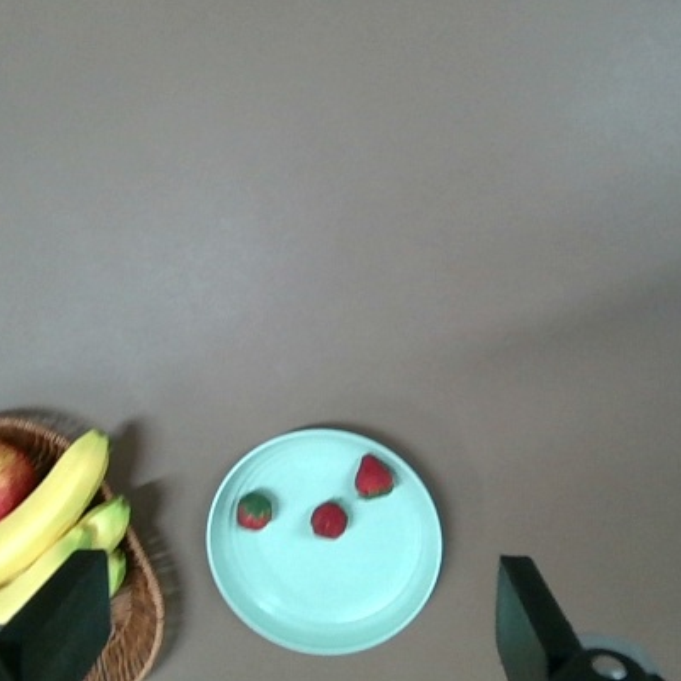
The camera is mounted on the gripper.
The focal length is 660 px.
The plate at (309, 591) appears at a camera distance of 22.9 inches.
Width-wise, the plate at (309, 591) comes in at 7.9 inches.
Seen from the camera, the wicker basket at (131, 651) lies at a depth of 23.2 inches.
